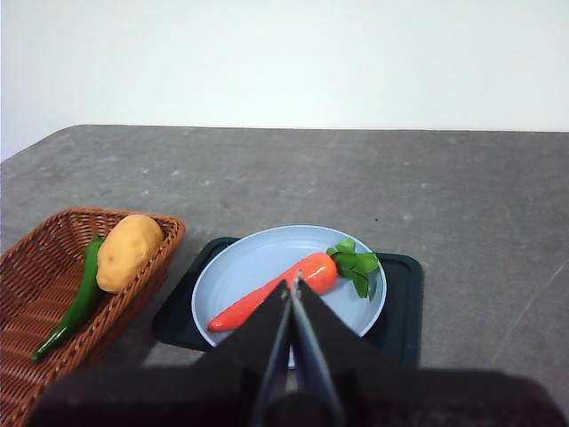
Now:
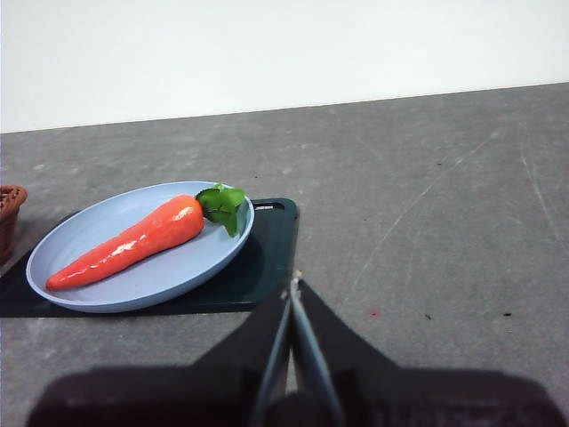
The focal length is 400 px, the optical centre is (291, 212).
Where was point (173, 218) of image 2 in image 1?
[312, 275]
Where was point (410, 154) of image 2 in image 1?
[541, 216]
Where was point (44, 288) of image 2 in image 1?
[206, 330]
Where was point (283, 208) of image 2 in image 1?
[408, 269]
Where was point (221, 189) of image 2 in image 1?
[356, 250]
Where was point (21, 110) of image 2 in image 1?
[155, 107]
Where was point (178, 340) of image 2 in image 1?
hidden
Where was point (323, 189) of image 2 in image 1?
[447, 249]
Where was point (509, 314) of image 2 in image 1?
out of view
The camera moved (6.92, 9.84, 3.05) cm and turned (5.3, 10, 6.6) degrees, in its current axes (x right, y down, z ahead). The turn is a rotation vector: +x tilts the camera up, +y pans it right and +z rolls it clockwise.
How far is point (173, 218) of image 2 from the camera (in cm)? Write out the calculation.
In image 1: (312, 275)
Lens distortion: small
Corrected for the turn = (312, 275) rotated by (-5.3, -10, -6.6) degrees = (251, 315)
Shift in y = 315 - 218 = 97 px
Pixels from centre = 315 - 212 = 103 px
Depth = (focal length · move down - pixels from centre · move ahead) / shift = (400 · 9.84 - 103 · 3.05) / 97 = (3936 - 314.15) / 97 = 3621.85 / 97 = 37.3 cm
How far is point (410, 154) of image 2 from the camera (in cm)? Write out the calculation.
In image 1: (541, 216)
Lens distortion: small
Corrected for the turn = (541, 216) rotated by (-5.3, -10, -6.6) degrees = (454, 229)
Shift in y = 229 - 154 = 75 px
Pixels from centre = 229 - 212 = 17 px
Depth = (focal length · move down - pixels from centre · move ahead) / shift = (400 · 9.84 - 17 · 3.05) / 75 = (3936 - 51.85) / 75 = 3884.15 / 75 = 51.8 cm
